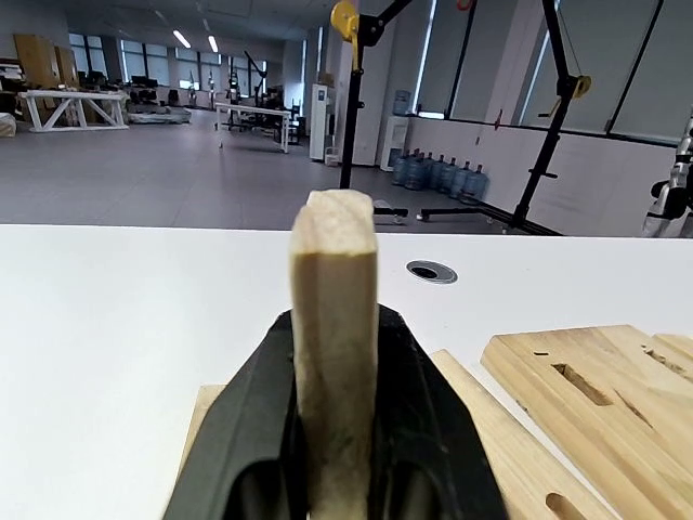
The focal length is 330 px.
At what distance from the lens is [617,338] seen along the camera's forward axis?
0.737 feet

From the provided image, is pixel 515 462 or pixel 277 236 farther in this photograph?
pixel 277 236

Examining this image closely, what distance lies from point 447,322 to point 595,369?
9.7cm

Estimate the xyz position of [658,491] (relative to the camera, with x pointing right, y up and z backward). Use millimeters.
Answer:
(131, -87, -134)

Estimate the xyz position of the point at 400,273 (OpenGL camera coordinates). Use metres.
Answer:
(0.053, 0.010, -0.324)

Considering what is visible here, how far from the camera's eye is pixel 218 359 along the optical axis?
0.199 m

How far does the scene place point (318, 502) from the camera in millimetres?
62

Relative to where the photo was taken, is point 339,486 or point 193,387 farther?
point 193,387

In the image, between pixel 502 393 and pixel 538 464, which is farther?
pixel 502 393

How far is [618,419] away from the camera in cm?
16.6

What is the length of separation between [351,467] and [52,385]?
0.190 m

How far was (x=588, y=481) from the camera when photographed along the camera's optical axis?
15.5 cm

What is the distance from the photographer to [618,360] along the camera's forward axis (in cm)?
20.5

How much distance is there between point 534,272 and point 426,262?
0.409 ft

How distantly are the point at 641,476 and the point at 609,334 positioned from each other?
11.2 cm

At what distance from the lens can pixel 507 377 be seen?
0.679 ft

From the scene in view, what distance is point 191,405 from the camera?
16.9 cm

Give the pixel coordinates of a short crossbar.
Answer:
(332, 248)
